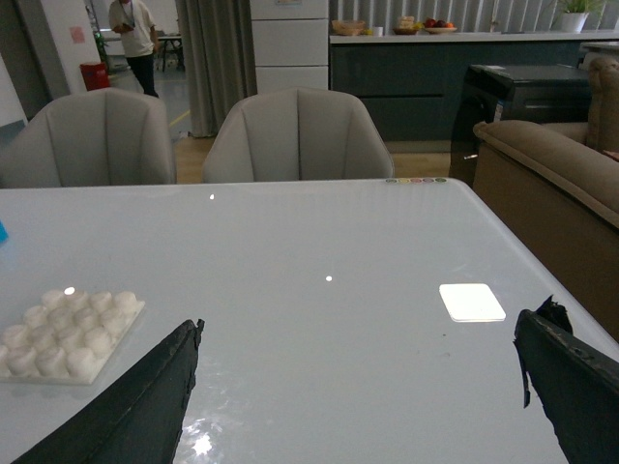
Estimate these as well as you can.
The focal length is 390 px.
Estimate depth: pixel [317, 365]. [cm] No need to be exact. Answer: about 42 cm
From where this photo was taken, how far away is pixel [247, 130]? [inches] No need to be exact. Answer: about 40 in
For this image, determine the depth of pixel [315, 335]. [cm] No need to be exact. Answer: about 46 cm
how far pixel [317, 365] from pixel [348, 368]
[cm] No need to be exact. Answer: about 3 cm
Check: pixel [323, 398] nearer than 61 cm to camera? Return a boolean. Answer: true
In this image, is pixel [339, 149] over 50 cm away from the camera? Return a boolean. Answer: true
